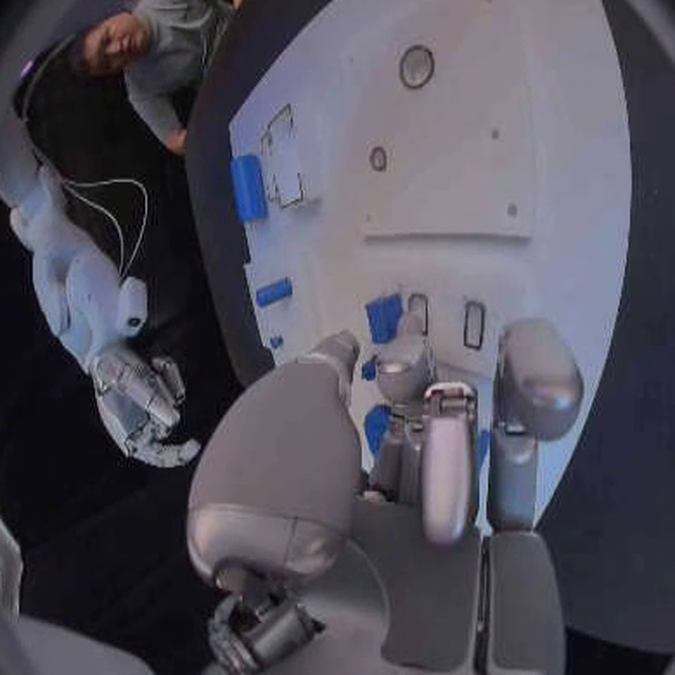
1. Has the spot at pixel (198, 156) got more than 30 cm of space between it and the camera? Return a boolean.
true
